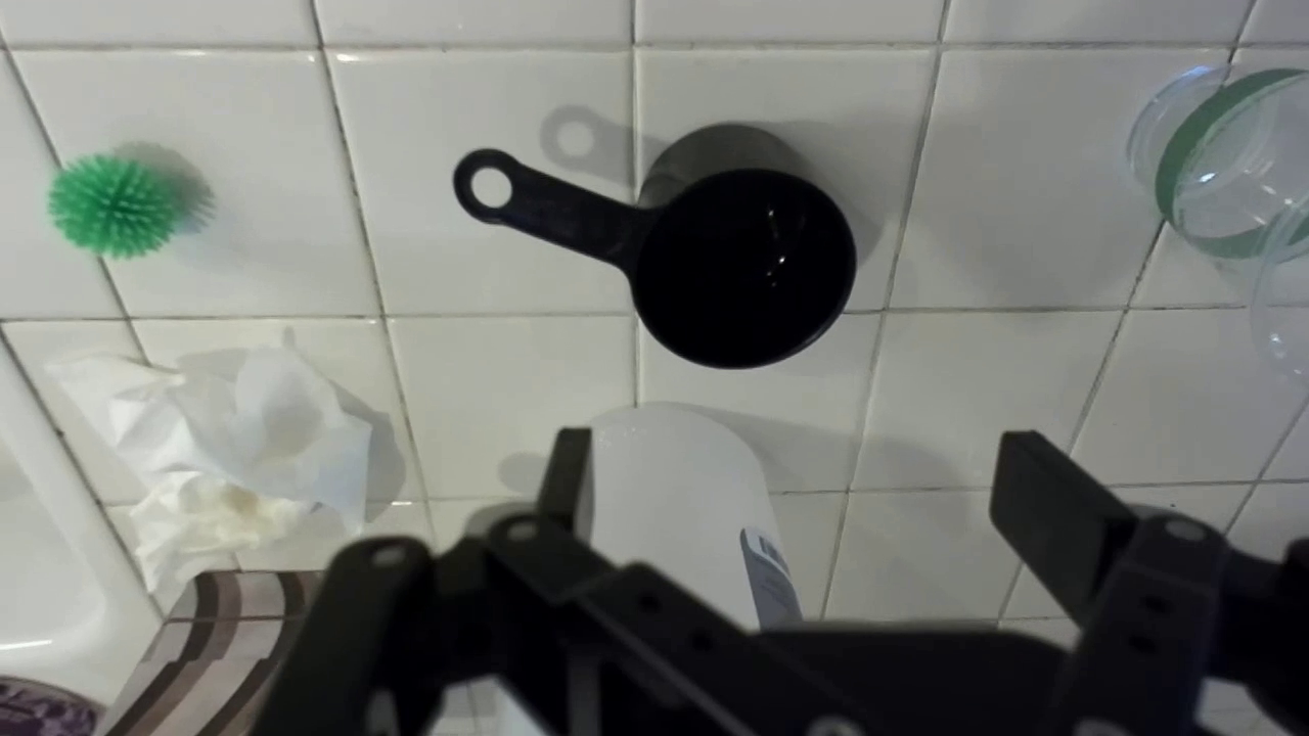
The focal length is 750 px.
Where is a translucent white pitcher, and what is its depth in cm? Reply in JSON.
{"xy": [670, 491], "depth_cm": 31.8}
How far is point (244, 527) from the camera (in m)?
0.342
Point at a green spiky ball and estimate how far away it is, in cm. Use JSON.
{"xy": [116, 205], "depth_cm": 26.7}
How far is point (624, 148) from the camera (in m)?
0.290
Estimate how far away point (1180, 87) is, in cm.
27.9
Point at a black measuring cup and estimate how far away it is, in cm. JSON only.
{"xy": [741, 270], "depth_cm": 30.8}
